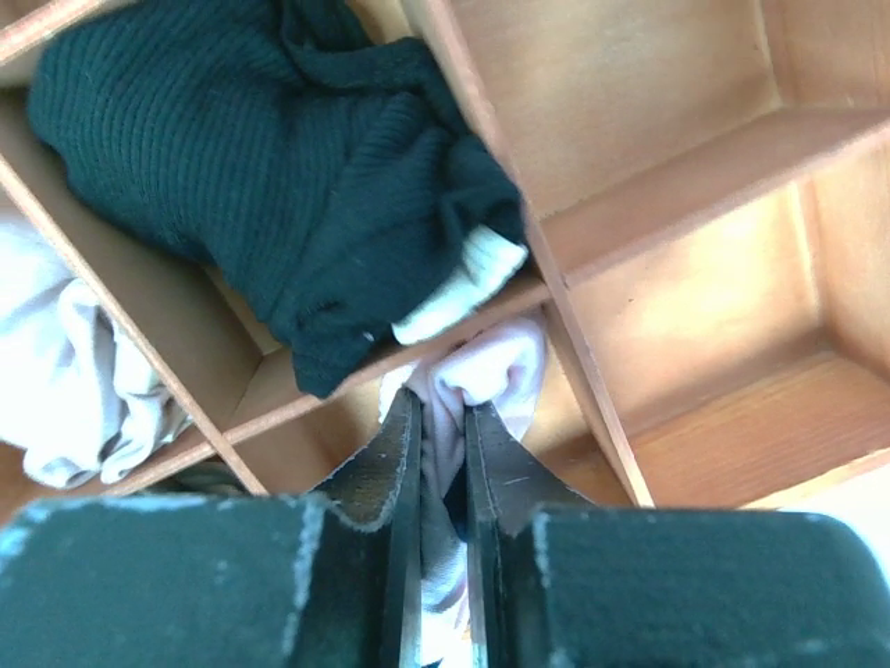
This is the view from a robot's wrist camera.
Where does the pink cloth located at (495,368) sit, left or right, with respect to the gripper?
Right.
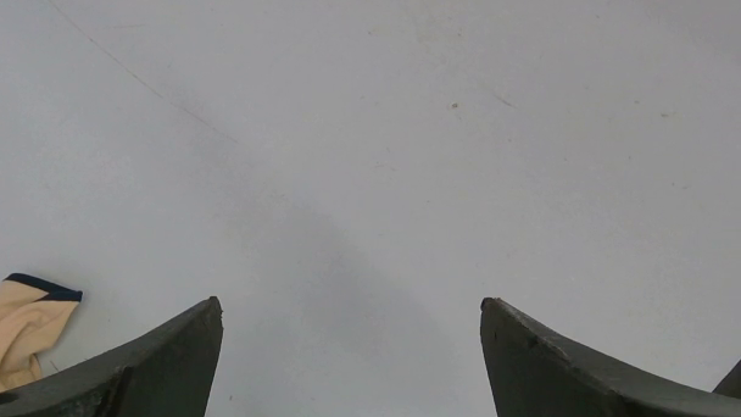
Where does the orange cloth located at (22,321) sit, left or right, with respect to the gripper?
Left.
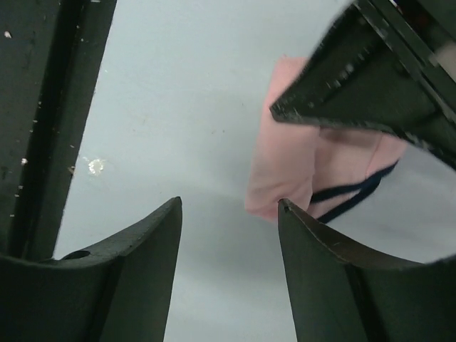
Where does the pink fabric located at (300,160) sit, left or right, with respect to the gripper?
Right.
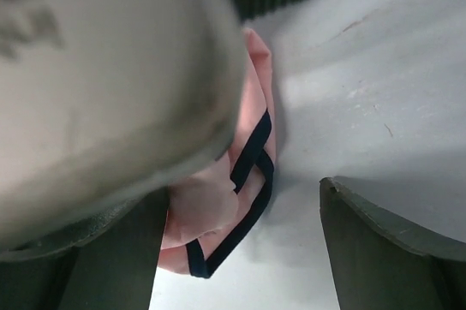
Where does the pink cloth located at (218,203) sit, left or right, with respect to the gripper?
Left.
